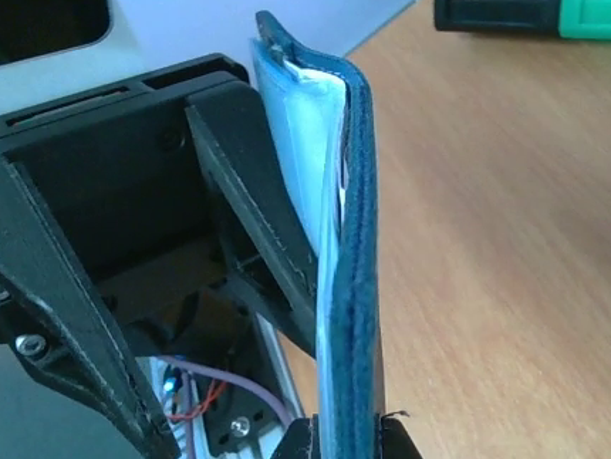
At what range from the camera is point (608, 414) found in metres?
0.296

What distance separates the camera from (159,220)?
0.566 ft

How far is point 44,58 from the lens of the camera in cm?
13.8

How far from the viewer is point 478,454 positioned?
12.81 inches

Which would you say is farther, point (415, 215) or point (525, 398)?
point (415, 215)

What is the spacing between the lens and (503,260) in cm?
37.9

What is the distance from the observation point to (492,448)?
322 mm

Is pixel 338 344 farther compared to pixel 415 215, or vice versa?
pixel 415 215

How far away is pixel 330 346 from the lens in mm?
70

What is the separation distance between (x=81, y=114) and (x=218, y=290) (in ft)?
1.110

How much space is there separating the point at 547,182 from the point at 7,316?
35.2 cm

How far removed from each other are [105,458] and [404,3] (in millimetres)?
581

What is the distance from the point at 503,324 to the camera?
1.170 feet

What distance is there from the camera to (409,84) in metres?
0.526

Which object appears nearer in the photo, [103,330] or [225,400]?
[103,330]

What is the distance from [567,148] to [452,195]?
0.090 meters

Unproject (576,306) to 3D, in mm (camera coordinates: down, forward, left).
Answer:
(48, 336, -169)

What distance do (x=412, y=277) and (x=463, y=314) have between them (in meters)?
0.053

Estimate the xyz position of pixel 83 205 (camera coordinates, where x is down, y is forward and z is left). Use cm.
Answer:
(-0.6, 15.6, 6.0)

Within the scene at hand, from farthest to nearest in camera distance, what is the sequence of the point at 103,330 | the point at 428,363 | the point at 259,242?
the point at 428,363, the point at 259,242, the point at 103,330

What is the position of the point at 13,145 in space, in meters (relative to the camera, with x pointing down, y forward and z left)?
(-0.020, 0.140, 0.070)

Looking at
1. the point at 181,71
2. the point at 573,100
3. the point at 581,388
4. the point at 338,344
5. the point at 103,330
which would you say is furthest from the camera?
the point at 573,100

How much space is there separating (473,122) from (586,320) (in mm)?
196
